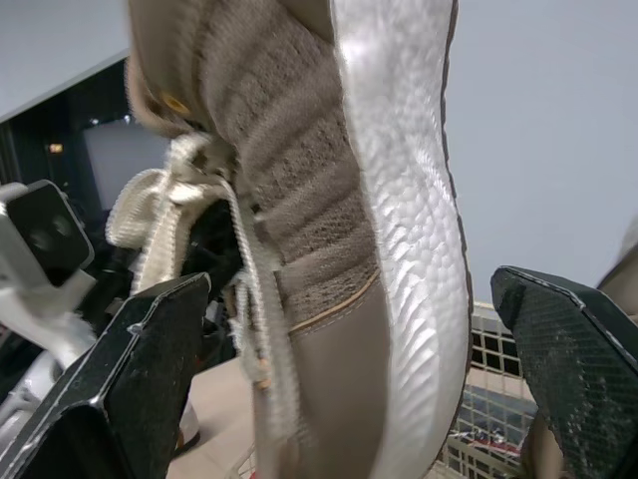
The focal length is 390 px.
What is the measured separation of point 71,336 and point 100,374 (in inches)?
4.86

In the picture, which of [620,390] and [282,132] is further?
[282,132]

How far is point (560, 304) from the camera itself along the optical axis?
2.95 inches

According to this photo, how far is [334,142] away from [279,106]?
17 millimetres

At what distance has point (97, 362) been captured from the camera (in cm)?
6.2

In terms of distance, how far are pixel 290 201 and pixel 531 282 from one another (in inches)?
2.42

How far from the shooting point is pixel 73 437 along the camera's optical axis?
0.185 feet

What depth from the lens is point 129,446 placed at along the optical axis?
0.063m

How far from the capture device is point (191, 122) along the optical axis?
0.121 metres

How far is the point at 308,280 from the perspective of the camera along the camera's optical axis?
0.112m

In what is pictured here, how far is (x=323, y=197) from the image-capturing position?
0.099 m

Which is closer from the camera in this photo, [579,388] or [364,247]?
[579,388]

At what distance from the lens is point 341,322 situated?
10.5 cm

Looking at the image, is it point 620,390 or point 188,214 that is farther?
point 188,214

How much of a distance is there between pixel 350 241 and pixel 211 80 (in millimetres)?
56

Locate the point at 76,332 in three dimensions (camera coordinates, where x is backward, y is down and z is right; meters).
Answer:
(-0.162, 0.037, -0.101)

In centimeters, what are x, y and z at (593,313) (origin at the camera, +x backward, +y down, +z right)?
(-6.8, 1.3, 4.9)

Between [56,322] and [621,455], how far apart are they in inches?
7.43

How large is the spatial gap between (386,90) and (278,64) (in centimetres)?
2.7

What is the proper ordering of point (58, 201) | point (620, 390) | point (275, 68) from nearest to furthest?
1. point (620, 390)
2. point (275, 68)
3. point (58, 201)

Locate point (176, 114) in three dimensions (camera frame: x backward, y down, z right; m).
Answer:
(-0.120, -0.040, -0.044)

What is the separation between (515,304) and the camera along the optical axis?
0.299ft

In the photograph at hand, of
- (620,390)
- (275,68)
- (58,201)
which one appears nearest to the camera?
(620,390)
